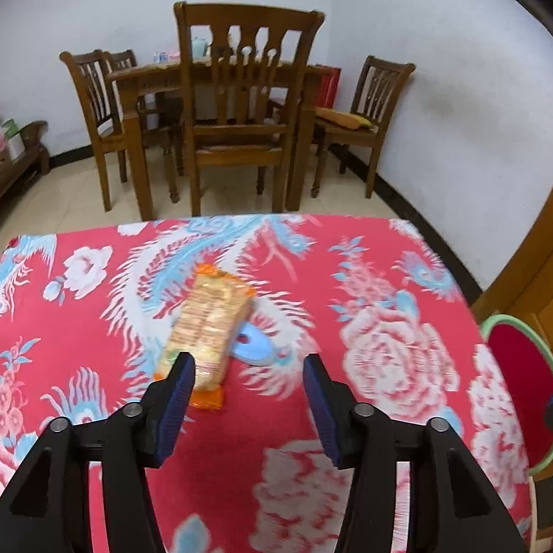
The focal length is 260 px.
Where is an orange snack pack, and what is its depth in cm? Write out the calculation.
Location: (218, 304)
Endpoints: (173, 324), (230, 346)
Apparent size = √((230 - 173)² + (346 - 324)²) = 61 px
Actual size ≈ 4.2 cm
Distance = focal length · actual size / apparent size = 260 · 4.2 / 61 = 17.9 cm
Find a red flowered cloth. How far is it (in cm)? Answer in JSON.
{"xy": [69, 331], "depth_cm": 18.5}
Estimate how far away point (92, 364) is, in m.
0.17
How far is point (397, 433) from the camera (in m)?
0.07
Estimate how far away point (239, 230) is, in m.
0.28
